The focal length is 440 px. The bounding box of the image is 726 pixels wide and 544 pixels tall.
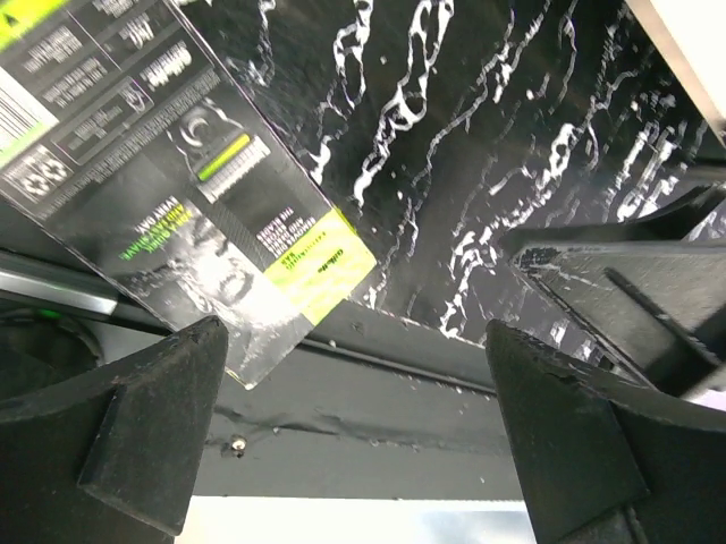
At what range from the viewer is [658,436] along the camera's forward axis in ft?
0.222

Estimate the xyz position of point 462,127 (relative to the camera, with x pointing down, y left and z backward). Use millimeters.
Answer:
(-106, -69, -313)

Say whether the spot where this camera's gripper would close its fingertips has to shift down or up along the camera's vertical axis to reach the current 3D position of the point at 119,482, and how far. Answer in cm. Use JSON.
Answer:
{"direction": "down", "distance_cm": 2.1}

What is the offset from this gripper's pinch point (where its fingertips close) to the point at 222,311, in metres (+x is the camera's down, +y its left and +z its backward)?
(-0.002, 0.067, -0.066)

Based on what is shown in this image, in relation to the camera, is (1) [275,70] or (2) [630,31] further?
(2) [630,31]

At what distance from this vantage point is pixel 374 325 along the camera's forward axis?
33.5 cm

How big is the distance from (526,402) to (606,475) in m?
0.038

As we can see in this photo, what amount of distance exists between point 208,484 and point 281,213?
204 mm

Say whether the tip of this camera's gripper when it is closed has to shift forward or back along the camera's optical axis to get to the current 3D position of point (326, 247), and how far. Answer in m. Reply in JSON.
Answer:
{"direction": "forward", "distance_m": 0.082}

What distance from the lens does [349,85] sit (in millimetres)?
263

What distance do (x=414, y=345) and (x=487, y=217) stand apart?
4.67 inches

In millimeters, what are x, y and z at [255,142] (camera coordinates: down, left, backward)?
(-60, 49, -197)

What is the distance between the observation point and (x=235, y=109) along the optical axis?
0.617 ft

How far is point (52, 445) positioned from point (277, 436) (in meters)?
0.265

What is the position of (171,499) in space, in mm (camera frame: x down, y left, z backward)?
(56, 48, -109)

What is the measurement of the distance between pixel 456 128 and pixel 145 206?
215mm

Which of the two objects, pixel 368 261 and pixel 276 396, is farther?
pixel 276 396

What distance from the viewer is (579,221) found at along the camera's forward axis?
0.411m

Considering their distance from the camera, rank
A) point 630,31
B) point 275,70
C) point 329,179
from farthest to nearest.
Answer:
point 630,31 > point 329,179 > point 275,70

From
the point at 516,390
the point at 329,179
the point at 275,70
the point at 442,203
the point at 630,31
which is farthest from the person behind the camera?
the point at 630,31

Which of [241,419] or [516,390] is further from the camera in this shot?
[241,419]

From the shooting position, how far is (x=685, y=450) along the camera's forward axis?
0.062 meters

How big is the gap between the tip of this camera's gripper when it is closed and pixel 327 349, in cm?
17.5

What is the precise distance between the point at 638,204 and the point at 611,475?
0.450 m

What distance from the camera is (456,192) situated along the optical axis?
0.329m

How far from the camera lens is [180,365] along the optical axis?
113mm

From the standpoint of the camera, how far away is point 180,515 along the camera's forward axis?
11.5 cm
